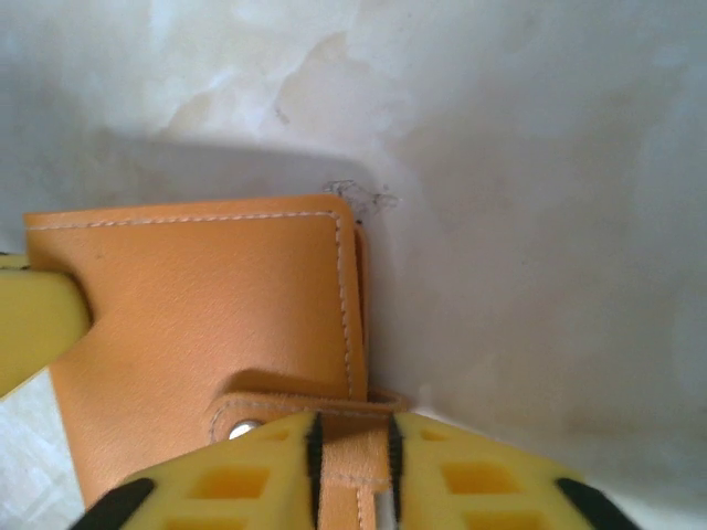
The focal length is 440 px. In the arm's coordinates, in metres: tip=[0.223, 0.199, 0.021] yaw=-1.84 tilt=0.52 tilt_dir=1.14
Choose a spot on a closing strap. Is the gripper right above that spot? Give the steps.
Closing strap: pixel (354, 443)
Spot straight below the gripper: (356, 433)
Error right in the image ≈ 0.000 m
Error up in the image ≈ -0.002 m
Image right, in the arm's axes = (cos(yaw), sin(yaw)) = (cos(-1.84), sin(-1.84)) = (-0.266, -0.964)
Image up, in the arm's axes = (-sin(yaw), cos(yaw)) = (0.964, -0.266)
Move = error right * image right + error up * image up = 0.000 * (-0.266, -0.964) + (-0.002) * (0.964, -0.266) = (-0.002, 0.001) m
New position = tip + move = (0.223, 0.199) + (-0.002, 0.001) = (0.221, 0.200) m
Length of the move = sqrt((-0.002)^2 + 0.001^2) = 0.002 m
Lined up (within 0.02 m)? 0.002 < 0.02, so yes
